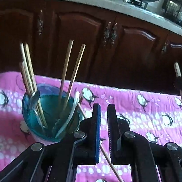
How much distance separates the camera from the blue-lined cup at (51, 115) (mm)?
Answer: 293 millimetres
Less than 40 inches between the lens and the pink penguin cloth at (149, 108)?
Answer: yes
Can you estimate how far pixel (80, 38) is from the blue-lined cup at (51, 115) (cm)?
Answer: 58.8 centimetres
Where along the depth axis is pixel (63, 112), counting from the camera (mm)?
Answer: 296 millimetres
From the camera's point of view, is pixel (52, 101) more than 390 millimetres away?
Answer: no
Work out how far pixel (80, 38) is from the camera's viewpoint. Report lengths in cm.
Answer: 75.7 centimetres
